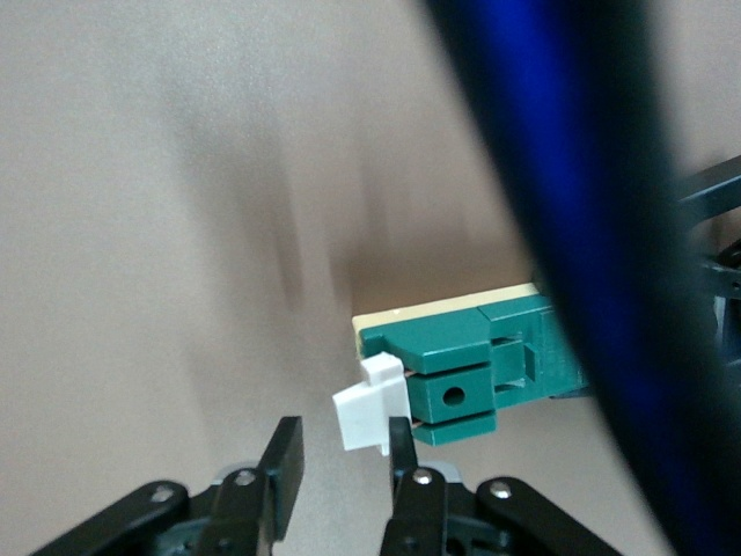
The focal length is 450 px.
- From the fingertips, how would one move along the gripper's axes to arrive at the white block at column 374, row 416?
- right 1.1 centimeters, up 1.1 centimeters, back 0.3 centimeters
